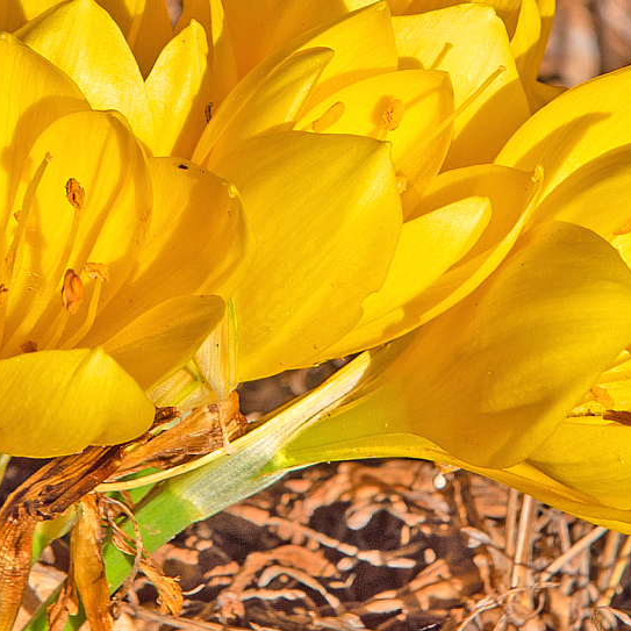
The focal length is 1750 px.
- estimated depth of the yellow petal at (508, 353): 205mm
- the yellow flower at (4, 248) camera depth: 221mm
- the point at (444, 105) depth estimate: 211mm
